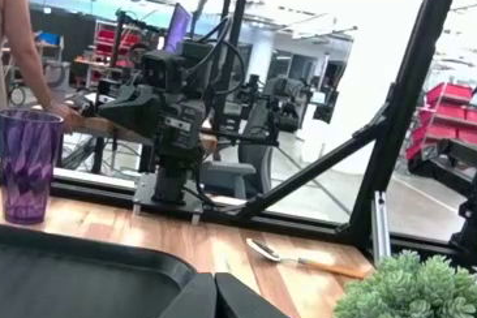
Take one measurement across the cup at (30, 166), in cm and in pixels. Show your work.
Actual span ≈ 7.3 cm
Edges: (0, 166), (52, 166)
Span in the image = 52 - 0 = 52 px
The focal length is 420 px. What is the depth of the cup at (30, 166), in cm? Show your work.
Depth = focal length · actual span / span in the image = 420 · 7.3 / 52 = 59.0 cm
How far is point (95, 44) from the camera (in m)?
4.834
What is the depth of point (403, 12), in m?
4.797
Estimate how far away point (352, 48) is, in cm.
502.4
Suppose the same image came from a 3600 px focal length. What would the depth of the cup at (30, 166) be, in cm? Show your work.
Depth = focal length · actual span / span in the image = 3600 · 7.3 / 52 = 505.4 cm
